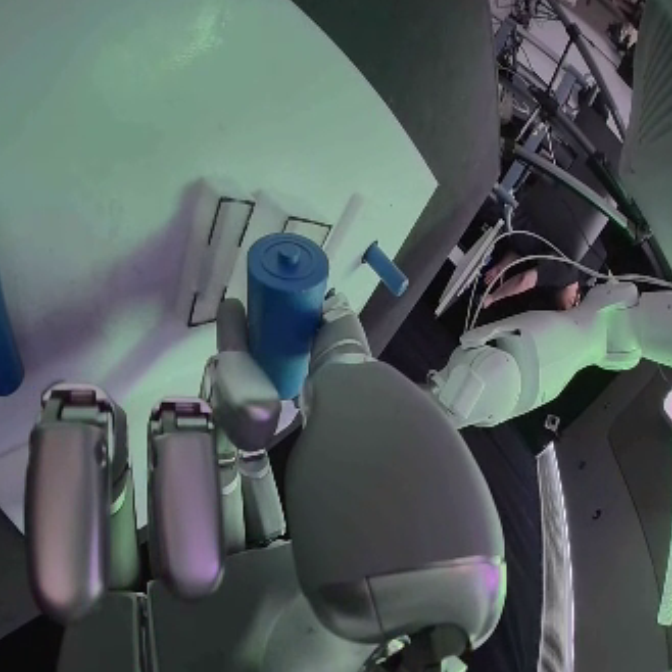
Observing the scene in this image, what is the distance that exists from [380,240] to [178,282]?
194 mm

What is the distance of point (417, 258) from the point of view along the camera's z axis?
16.74 inches

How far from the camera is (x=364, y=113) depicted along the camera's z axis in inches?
5.51

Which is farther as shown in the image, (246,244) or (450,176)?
(450,176)

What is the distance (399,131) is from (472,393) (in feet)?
0.880

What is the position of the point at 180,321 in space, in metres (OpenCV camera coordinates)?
(-0.077, -0.007, 0.123)

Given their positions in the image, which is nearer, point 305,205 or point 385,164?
point 305,205

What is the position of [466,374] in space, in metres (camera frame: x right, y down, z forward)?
(0.174, 0.037, 0.346)

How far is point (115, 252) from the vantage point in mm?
76

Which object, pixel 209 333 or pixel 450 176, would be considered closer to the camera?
pixel 209 333

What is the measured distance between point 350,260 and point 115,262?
0.178 meters

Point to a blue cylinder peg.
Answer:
[284,313]

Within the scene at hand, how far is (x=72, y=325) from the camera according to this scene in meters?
0.073

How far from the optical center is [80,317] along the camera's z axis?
7.5 centimetres

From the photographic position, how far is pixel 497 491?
1.642 m

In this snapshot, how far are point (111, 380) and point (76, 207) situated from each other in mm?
75

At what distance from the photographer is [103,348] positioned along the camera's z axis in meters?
0.091

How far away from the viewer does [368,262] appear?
239 mm
